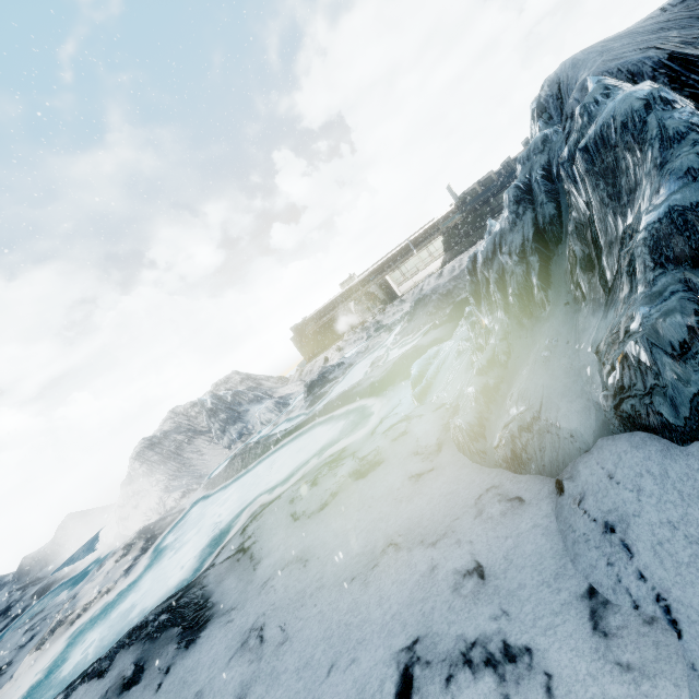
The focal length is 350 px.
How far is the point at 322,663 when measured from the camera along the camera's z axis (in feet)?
16.3

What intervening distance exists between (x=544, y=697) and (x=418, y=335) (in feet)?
60.9

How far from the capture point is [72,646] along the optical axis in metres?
13.7

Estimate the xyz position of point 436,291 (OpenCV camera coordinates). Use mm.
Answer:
(5768, -3882, 23219)

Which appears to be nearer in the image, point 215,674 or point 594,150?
point 594,150

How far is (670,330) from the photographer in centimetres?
346

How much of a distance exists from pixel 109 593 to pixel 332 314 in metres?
31.3

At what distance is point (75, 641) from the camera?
45.5 ft

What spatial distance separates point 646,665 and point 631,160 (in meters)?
4.92

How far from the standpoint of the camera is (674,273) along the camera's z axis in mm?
3484

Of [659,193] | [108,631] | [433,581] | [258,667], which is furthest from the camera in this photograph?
[108,631]

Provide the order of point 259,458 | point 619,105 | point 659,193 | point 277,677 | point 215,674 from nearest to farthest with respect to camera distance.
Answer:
point 659,193, point 619,105, point 277,677, point 215,674, point 259,458

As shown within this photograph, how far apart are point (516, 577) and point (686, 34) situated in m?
8.33

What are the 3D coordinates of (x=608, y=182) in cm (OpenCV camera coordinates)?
(320, -206, 431)

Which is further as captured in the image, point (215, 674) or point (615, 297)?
point (215, 674)

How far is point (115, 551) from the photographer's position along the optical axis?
22656mm

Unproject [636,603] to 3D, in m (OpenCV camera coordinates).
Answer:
(2.64, 2.34, 3.21)

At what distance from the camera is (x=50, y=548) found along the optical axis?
4638 centimetres

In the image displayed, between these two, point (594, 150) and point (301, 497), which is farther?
point (301, 497)

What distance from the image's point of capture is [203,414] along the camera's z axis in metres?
33.1

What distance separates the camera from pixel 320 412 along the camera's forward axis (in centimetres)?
1920

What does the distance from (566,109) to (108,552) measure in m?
34.1

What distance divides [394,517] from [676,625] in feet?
14.9
